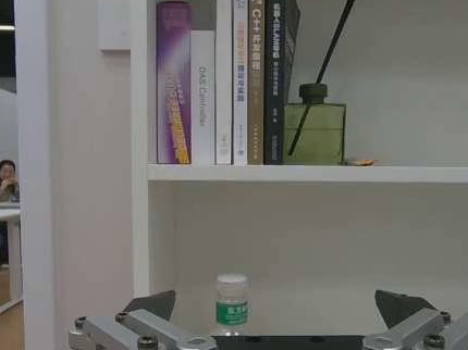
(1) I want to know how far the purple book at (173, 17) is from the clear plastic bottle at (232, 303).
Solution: 36.3 cm
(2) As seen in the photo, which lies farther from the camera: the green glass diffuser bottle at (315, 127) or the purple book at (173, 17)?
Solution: the green glass diffuser bottle
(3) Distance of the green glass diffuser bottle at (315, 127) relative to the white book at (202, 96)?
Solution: 16.9 cm
